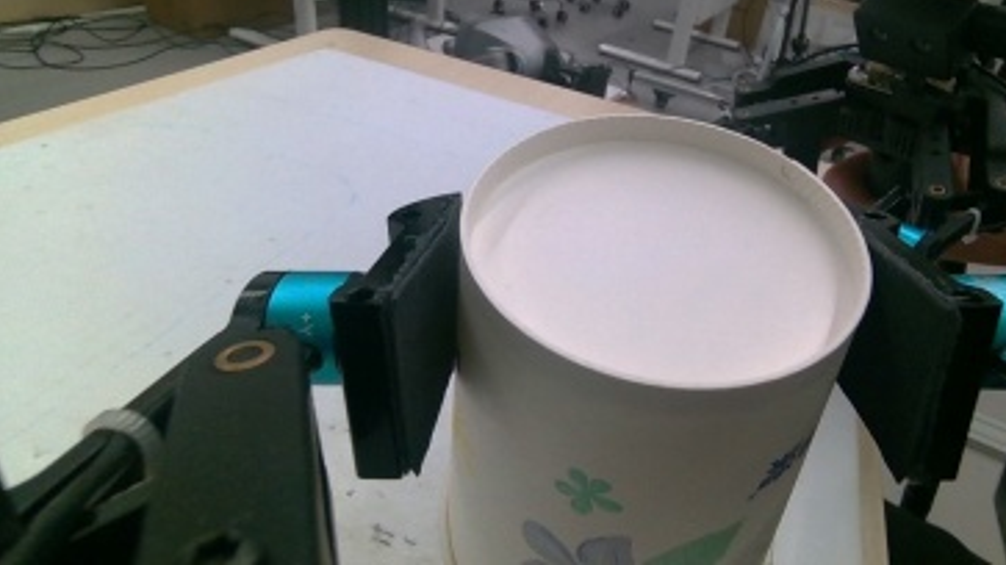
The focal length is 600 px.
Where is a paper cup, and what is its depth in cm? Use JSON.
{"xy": [666, 281], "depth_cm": 7.1}
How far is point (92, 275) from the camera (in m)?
0.28
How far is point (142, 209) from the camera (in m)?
0.33
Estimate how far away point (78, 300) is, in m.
0.27
